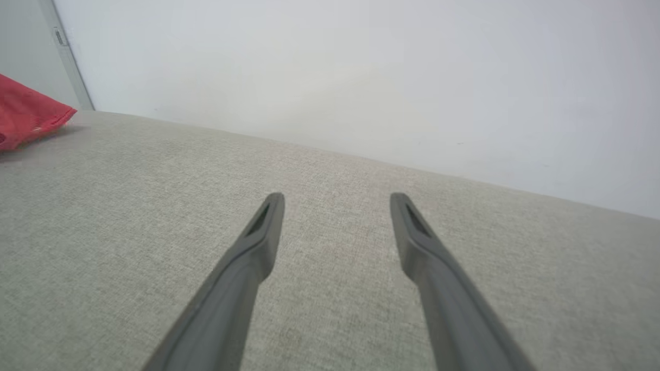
spatial distance the pale wall @ [367, 74] to point [443, 335] (m):
0.47
depth of the pale wall @ [367, 74] (m):
0.47
point [72, 212] depth from viewpoint (m):
0.21
depth offset point [299, 22] relative to point [443, 335] (m):
0.41
estimated depth of point [62, 111] (m):
0.35
which farther point [194, 341] or point [162, 35]:
point [162, 35]
